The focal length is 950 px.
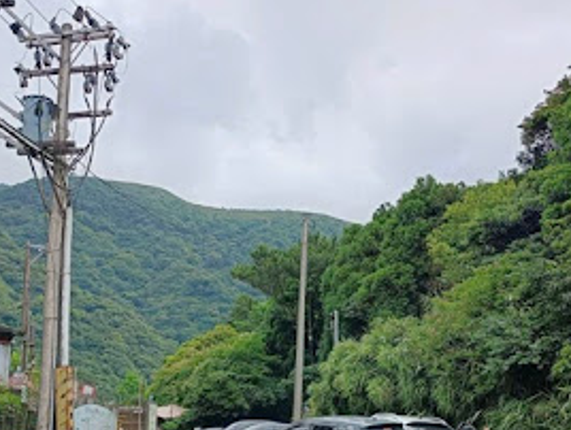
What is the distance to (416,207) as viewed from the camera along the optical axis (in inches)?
1550

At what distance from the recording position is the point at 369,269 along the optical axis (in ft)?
139

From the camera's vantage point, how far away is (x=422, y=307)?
36.6 m

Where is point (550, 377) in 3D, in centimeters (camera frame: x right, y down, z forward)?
(467, 287, 1644)

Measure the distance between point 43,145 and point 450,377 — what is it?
378 inches

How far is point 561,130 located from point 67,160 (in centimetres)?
1423

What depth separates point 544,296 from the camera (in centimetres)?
1696

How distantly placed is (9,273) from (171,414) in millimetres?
30491

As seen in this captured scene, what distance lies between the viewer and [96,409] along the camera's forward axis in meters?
19.3

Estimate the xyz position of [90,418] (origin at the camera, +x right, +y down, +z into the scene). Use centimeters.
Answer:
(-397, 415, 1912)

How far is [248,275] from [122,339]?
14864 mm

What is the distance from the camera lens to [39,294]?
194 ft

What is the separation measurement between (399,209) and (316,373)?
37.0 ft

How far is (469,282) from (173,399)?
1672 inches

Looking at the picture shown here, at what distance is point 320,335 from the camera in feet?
170

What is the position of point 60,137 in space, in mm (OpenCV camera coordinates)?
(-4092, -1401, 17431)

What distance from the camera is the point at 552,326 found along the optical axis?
16742 mm

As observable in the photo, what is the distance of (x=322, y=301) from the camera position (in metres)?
49.9
